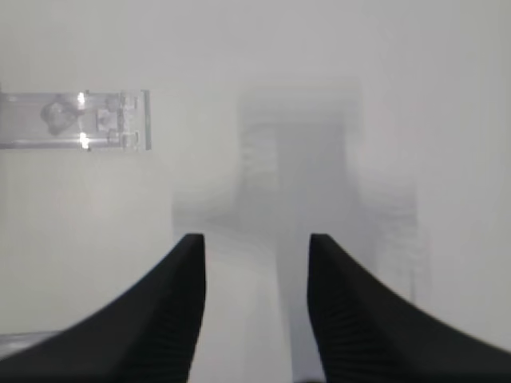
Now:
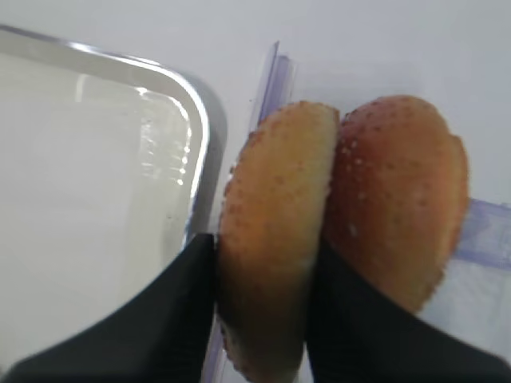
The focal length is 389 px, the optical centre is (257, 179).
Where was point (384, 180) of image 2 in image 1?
out of view
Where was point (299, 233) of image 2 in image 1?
moved
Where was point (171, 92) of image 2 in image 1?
out of view
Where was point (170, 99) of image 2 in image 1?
out of view
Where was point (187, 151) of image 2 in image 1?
out of view
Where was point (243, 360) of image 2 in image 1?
moved
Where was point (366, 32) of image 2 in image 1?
out of view
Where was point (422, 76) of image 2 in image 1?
out of view
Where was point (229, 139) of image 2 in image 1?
out of view
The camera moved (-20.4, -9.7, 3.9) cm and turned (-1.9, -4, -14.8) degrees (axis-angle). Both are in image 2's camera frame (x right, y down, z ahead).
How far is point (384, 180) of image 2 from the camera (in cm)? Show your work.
Same point in image 1: out of view, so can't triangulate
Depth by eye ≈ 12.5 cm
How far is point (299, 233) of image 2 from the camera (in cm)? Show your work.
Same point in image 1: it moved, so can't triangulate
Depth by eye ≈ 9.2 cm
